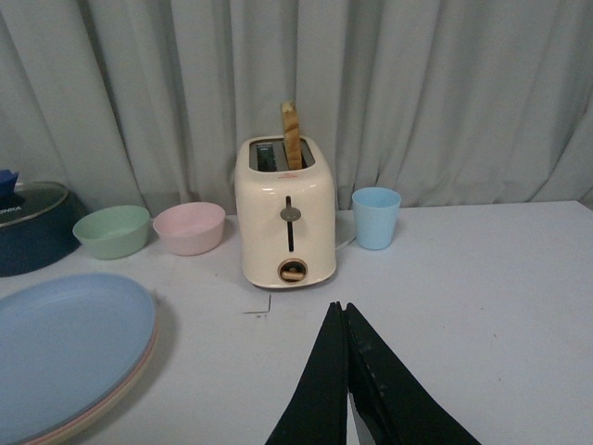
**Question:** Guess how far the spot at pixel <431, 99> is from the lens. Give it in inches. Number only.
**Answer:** 23.7

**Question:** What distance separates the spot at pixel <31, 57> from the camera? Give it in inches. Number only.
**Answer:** 21.0

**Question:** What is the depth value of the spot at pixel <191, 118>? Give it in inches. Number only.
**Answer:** 23.2

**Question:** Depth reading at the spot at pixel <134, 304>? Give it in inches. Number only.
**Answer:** 18.5

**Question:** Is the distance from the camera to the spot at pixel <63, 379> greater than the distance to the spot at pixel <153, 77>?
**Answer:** No

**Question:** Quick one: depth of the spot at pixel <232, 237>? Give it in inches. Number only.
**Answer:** 25.7

